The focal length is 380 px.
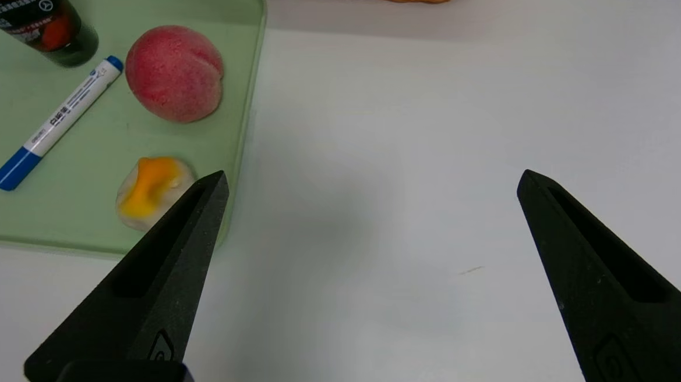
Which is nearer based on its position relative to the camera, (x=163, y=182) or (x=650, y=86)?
(x=163, y=182)

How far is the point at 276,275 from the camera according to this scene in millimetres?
299

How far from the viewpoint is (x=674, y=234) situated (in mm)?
302

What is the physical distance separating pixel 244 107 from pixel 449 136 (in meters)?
0.180

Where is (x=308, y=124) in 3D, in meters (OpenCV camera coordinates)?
(-0.028, -0.058, 0.331)

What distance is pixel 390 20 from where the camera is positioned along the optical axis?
35.6cm

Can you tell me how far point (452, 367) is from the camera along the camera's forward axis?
28.0 centimetres

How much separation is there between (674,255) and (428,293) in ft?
0.653

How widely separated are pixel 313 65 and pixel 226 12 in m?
0.101

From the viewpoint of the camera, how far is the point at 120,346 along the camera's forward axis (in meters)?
0.061

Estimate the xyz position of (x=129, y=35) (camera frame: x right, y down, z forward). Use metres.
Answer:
(-0.199, -0.146, 0.354)

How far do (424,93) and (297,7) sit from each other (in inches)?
5.78

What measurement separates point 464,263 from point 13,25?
40.0cm

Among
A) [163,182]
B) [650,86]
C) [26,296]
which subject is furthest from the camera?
[650,86]

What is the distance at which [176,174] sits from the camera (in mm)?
285

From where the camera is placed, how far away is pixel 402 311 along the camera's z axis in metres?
0.290

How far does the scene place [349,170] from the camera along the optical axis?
1.049 feet

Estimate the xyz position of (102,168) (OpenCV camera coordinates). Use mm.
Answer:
(-205, -19, 322)

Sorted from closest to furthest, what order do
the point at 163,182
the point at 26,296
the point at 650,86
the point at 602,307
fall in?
the point at 602,307 < the point at 163,182 < the point at 26,296 < the point at 650,86

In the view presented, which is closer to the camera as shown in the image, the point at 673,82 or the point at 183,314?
the point at 183,314

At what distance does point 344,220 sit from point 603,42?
0.290 m

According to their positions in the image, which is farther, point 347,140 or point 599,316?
point 347,140

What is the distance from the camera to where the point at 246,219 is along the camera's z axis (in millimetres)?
311
